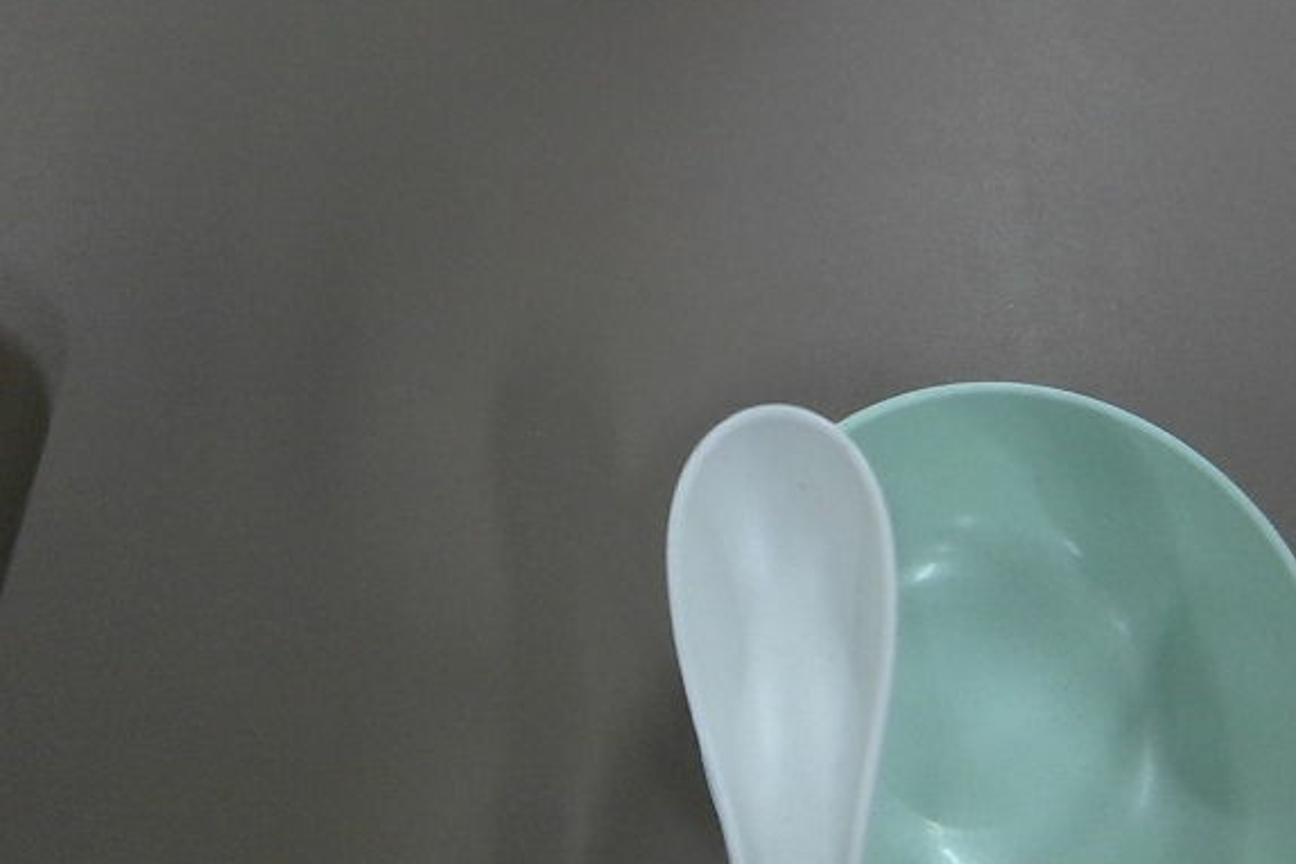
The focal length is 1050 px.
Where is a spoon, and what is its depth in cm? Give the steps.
Pixel: (779, 652)
Edge pixels: (685, 678), (893, 672)
Size in pixels = √((893 - 685)² + (678 - 672)²) = 208 px
Physical size ≈ 3.4 cm
Distance = focal length × physical size / size in pixels = 1050 × 3.4 / 208 = 17.2 cm
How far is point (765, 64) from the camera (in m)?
0.341
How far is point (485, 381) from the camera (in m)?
0.295
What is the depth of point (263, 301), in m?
0.302
